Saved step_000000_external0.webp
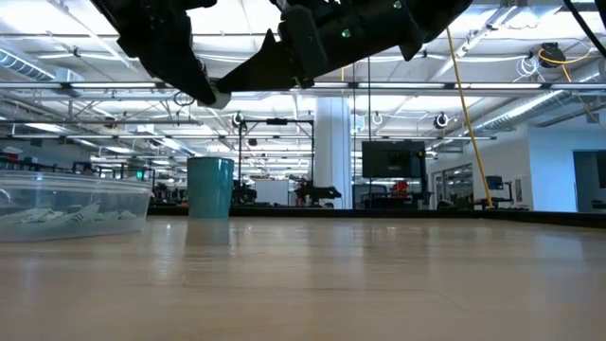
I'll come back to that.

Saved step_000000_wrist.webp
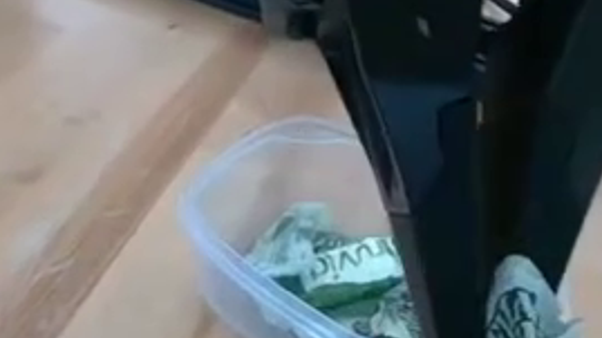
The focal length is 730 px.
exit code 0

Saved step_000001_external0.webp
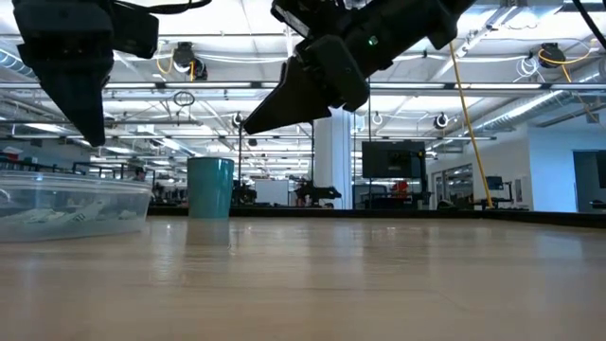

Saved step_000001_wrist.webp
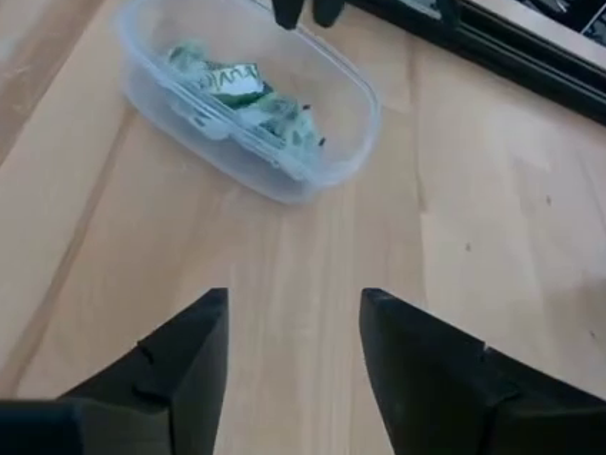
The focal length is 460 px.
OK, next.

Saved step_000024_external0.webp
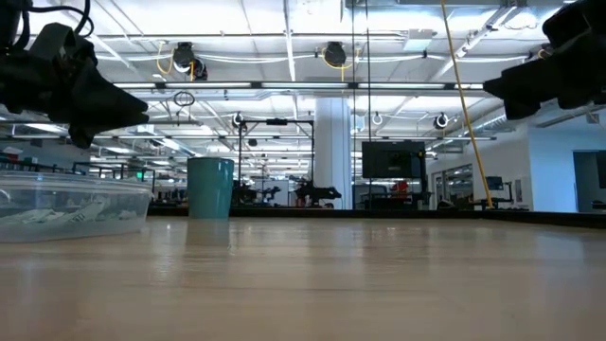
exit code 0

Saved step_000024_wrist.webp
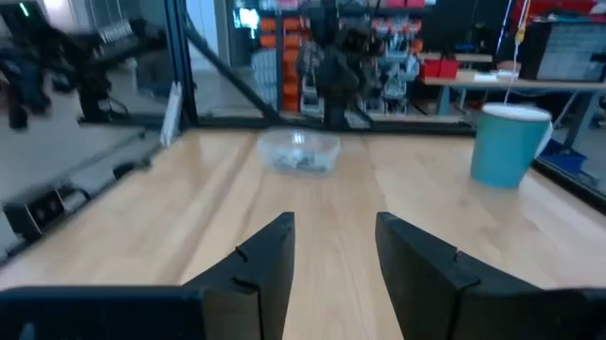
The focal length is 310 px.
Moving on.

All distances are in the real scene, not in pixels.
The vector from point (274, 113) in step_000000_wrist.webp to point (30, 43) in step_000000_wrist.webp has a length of 12.4 centimeters.
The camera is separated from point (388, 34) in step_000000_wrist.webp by 10.9 centimeters.
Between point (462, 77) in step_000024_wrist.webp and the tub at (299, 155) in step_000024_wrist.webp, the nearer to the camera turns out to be the tub at (299, 155) in step_000024_wrist.webp.
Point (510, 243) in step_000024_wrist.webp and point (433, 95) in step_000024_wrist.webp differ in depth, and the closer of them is point (510, 243) in step_000024_wrist.webp.
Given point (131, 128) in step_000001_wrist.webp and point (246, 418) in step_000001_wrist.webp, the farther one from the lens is point (131, 128) in step_000001_wrist.webp.
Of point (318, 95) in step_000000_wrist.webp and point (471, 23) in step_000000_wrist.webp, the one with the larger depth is point (318, 95) in step_000000_wrist.webp.
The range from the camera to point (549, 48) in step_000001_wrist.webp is 50.3 centimeters.
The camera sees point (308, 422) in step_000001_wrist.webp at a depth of 20.7 centimeters.
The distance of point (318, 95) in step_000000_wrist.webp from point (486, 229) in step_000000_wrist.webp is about 30.7 centimeters.
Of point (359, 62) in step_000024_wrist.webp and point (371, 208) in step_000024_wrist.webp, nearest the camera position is point (371, 208) in step_000024_wrist.webp.
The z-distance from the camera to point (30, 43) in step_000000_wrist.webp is 40.9 centimeters.
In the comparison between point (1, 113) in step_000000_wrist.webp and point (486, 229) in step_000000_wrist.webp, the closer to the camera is point (486, 229) in step_000000_wrist.webp.
